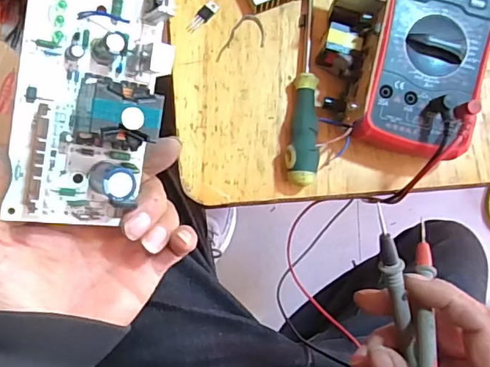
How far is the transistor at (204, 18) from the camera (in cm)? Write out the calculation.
Edges: (215, 3), (188, 31)
Real size ≈ 3.1 cm
Size in pixels = √((215 - 188)² + (31 - 3)²) = 39 px
Focal length ≈ 470 px
Distance = focal length × real size / size in pixels = 470 × 3.1 / 39 = 37.4 cm
